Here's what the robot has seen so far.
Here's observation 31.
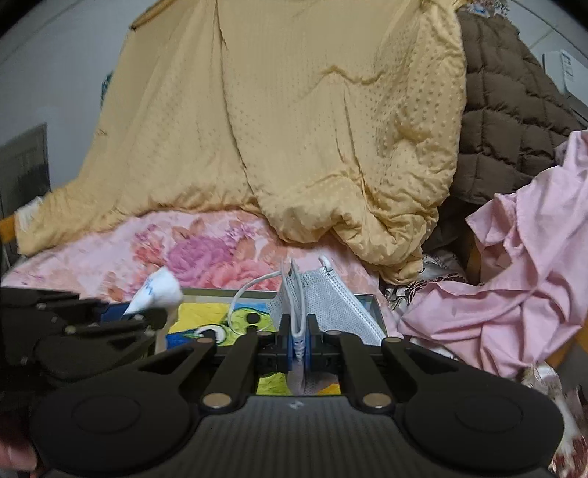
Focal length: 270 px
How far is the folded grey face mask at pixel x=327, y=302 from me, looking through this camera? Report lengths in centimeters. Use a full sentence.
The distance from the camera to the folded grey face mask at pixel x=327, y=302 is 15.7 cm.

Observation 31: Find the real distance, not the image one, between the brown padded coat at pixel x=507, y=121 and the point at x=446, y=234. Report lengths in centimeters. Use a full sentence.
The distance from the brown padded coat at pixel x=507, y=121 to the point at x=446, y=234 is 28.3 cm.

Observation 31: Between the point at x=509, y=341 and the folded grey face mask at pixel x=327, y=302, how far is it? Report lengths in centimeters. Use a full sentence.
The actual distance between the folded grey face mask at pixel x=327, y=302 and the point at x=509, y=341 is close to 27.3 cm.

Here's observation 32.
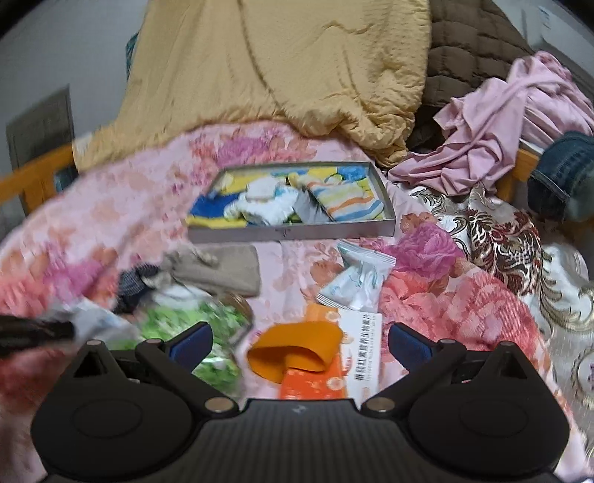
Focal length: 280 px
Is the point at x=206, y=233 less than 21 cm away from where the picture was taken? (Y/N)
N

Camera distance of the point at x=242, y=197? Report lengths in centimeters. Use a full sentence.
The distance between the lens and the point at x=242, y=197 is 53.5 cm.

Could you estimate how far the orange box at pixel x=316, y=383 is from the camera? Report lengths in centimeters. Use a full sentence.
The depth of the orange box at pixel x=316, y=383 is 20.7 cm.

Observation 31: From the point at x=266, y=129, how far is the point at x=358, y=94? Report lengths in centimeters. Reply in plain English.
Straight-line distance, the point at x=266, y=129 to the point at x=358, y=94: 27.7 cm.

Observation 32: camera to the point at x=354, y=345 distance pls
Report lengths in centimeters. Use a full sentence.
The depth of the point at x=354, y=345 is 23.8 cm.

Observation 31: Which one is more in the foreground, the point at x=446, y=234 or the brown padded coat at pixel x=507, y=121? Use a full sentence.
Between the point at x=446, y=234 and the brown padded coat at pixel x=507, y=121, the one more in the foreground is the brown padded coat at pixel x=507, y=121.

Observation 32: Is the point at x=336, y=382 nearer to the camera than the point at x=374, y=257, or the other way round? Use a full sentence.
For the point at x=374, y=257 versus the point at x=336, y=382, closer to the camera is the point at x=336, y=382.

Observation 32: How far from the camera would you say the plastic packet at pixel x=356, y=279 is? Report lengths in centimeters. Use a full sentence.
Looking through the camera, the plastic packet at pixel x=356, y=279 is about 31.2 cm away.

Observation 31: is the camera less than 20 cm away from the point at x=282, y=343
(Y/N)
Y

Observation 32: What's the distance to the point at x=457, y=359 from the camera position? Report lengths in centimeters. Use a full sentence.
The point at x=457, y=359 has a depth from the camera of 7.2 cm.

